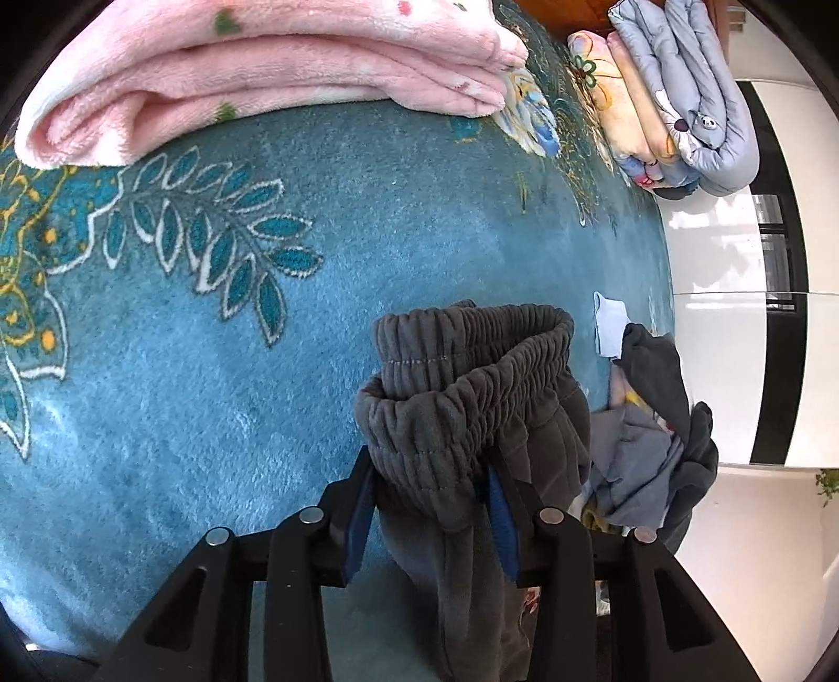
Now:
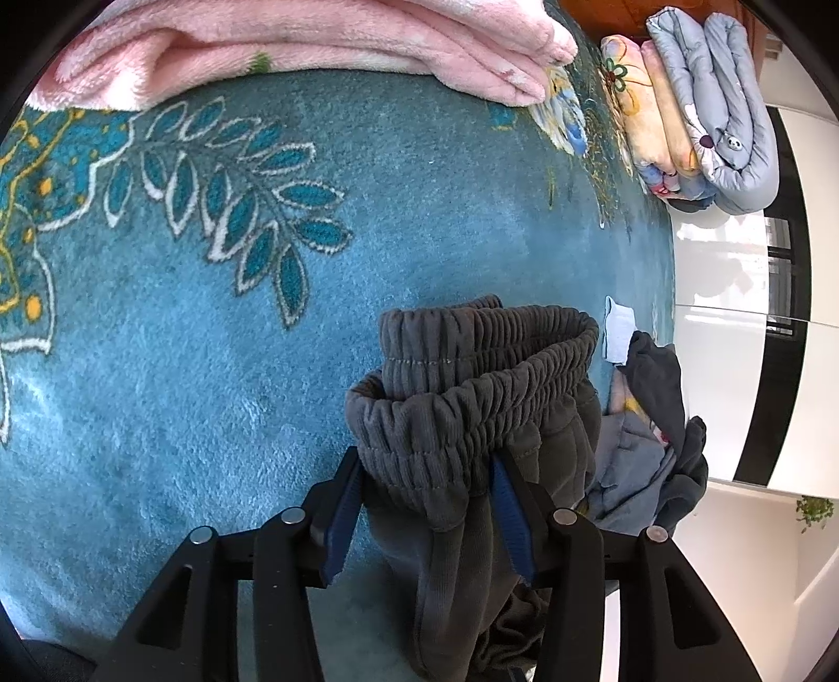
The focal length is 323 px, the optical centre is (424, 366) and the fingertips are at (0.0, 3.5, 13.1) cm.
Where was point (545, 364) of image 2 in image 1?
[524, 358]
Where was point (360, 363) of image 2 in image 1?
[339, 374]
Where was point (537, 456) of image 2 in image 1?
[526, 451]
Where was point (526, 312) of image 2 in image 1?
[502, 311]
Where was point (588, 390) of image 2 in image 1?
[569, 382]
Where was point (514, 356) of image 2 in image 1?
[496, 352]
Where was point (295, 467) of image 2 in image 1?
[286, 472]
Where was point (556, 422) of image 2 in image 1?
[539, 415]
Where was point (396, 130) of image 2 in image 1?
[357, 157]
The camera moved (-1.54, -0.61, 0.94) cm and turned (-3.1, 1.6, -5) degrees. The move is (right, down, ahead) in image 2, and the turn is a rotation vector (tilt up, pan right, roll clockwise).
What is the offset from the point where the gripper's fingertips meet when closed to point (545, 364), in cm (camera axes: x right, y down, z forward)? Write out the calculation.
Match in image 1: (524, 358)
Lens distortion: too large to triangulate
Depth by eye ≈ 12.4 cm
Right of the camera ≈ 4.9 cm
Down from the camera ≈ -0.1 cm
Offset = (right, down, depth) - fingertips = (4.9, -0.1, 12.4) - (0.0, 3.5, 13.1) = (4.9, -3.6, -0.7) cm
Would closing now pinch that exact spot? no
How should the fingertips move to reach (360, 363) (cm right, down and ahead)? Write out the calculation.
Match in image 1: (339, 374)
Lens distortion: too large to triangulate
Depth by eye ≈ 13.0 cm
Right of the camera = (x - centre x) × depth / focal length = (360 - 424) × 13.0 / 323 = -2.6 cm
Down from the camera = (y - centre y) × depth / focal length = (363 - 366) × 13.0 / 323 = -0.1 cm
Offset = (right, down, depth) - fingertips = (-2.6, -0.1, 13.0) - (0.0, 3.5, 13.1) = (-2.6, -3.6, -0.1) cm
Would closing now pinch that exact spot? no
